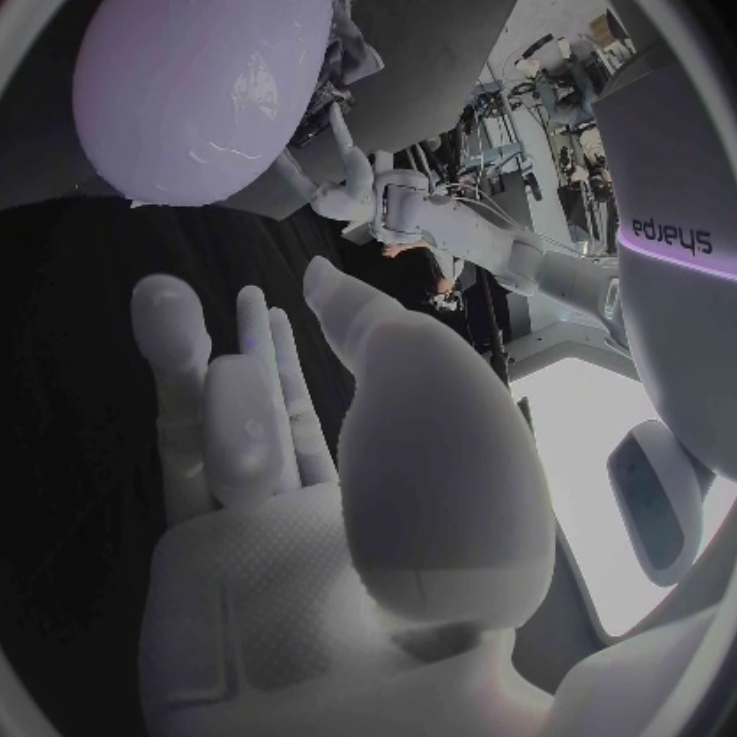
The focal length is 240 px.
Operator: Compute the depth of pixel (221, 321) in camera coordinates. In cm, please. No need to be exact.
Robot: I'd estimate 76 cm.
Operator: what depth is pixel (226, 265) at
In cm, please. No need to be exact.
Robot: 85 cm or so.
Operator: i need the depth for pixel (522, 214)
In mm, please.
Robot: Pixel (522, 214) sits about 1196 mm away.
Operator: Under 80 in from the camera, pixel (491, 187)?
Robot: yes
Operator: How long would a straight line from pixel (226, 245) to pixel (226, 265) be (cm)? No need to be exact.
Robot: Close to 9 cm.
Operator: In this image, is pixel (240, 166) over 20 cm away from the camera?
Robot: no
